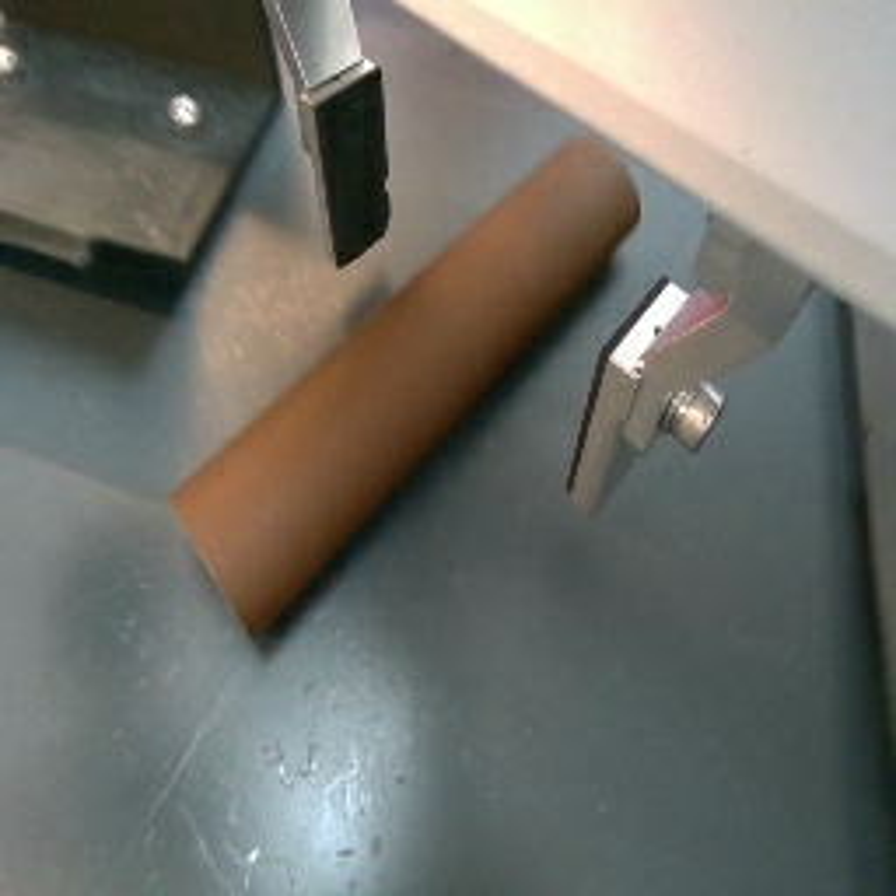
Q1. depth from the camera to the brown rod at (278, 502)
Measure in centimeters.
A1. About 12.3 cm

